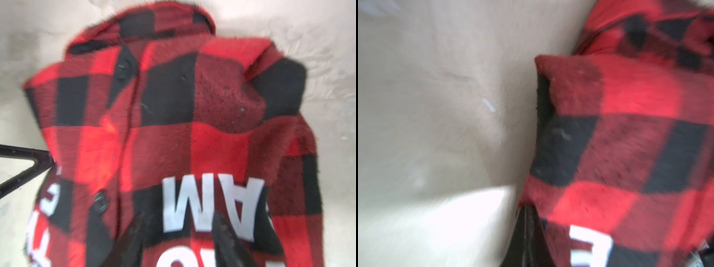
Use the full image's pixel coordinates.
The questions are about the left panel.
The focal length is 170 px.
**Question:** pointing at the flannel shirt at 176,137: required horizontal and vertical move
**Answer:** The offset is 0.0 centimeters left and 3.9 centimeters up.

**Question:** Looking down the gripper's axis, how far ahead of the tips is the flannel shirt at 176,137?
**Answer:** Around 2.5 centimeters forward.

